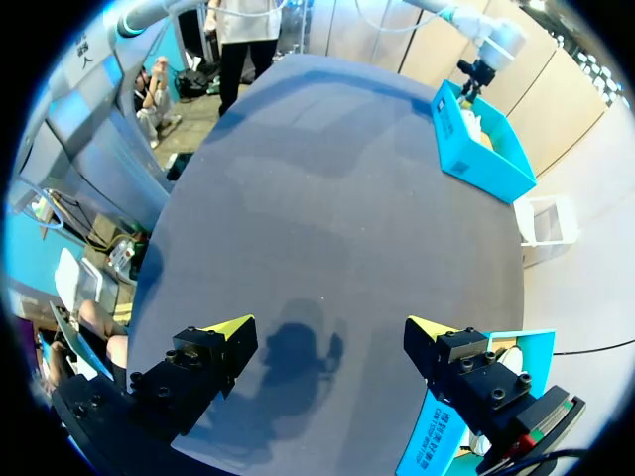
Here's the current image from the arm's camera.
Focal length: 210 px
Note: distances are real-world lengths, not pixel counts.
### Between the spot at [207, 105] and the spot at [420, 152], how far is it? A rough figure will do.
2.19 m.

### Measure the spot at [371, 344] to the spot at [348, 120], straight line. A rough figure will do.
0.55 m.

### Please tell me whether the spot at [207, 105] or the spot at [371, 344] is farther from the camera.
The spot at [207, 105].

### I'd like to know which is nearer the camera: the spot at [502, 252] or the spot at [308, 332].
The spot at [308, 332].

### Identify whichever of the spot at [348, 120] and the spot at [244, 188] lies farther from the camera.
The spot at [348, 120].

